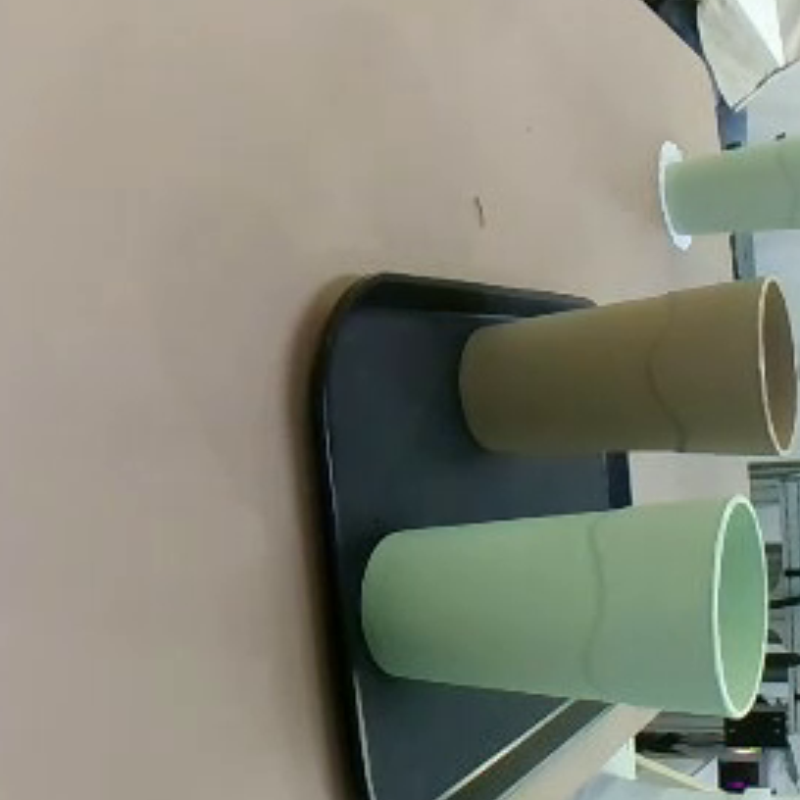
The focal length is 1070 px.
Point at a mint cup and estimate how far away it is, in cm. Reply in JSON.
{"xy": [572, 601], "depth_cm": 40.2}
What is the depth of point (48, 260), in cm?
29.7
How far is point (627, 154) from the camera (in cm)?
79.4
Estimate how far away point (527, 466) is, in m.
0.61
